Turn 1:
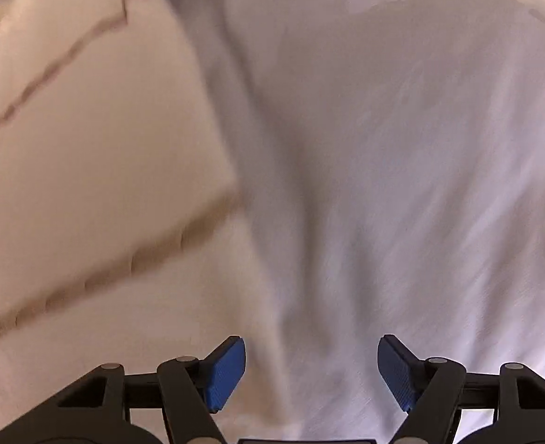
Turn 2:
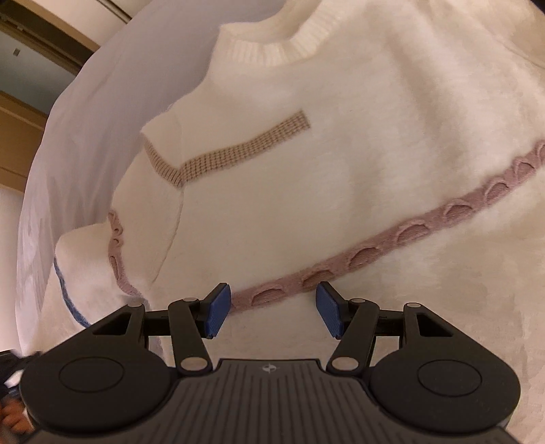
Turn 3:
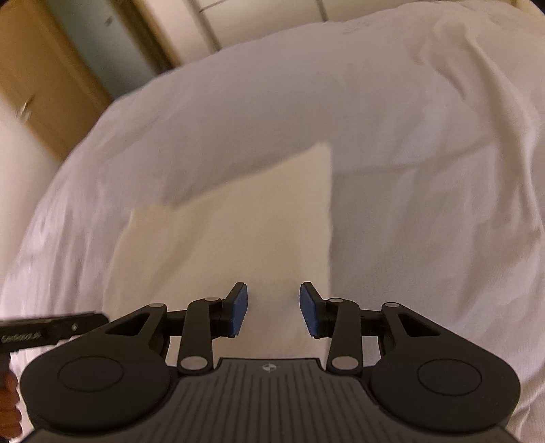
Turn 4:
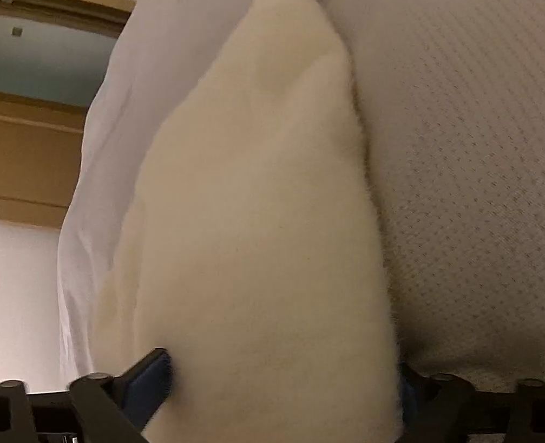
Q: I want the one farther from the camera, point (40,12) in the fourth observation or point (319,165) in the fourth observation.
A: Point (40,12) in the fourth observation.
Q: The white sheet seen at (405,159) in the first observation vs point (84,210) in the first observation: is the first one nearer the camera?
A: Yes.
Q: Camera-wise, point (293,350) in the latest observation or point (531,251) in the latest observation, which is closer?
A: Point (531,251) in the latest observation.
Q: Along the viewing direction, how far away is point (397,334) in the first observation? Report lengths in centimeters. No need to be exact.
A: 17 cm.
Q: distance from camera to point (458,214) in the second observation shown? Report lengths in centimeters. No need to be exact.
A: 11 cm.
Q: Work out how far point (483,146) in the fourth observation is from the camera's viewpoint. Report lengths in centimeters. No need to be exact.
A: 9 cm.
